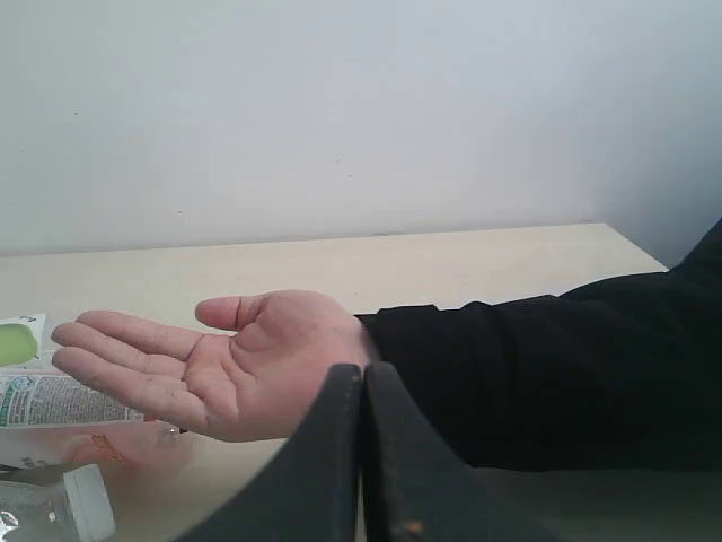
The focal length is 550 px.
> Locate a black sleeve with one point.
542,374
